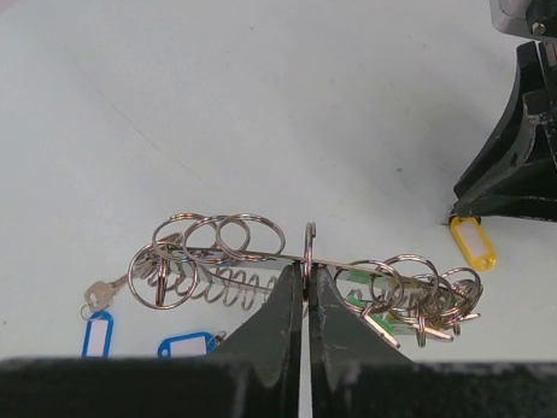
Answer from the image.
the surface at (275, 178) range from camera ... 42 cm
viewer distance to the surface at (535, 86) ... 26 cm
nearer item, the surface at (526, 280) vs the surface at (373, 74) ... the surface at (526, 280)
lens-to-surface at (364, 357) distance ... 8 cm
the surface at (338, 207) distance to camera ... 40 cm
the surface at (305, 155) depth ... 42 cm
